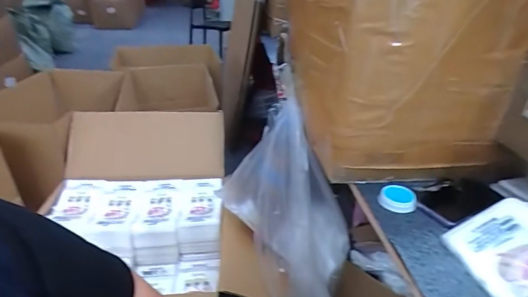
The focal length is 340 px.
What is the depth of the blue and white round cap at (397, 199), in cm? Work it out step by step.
Endpoints: (377, 199), (417, 199)
Real span ~ 7.3 cm
Span in pixels = 417 - 377 = 40 px
Depth = focal length * real span / span in pixels = 340 * 7.3 / 40 = 62.0 cm
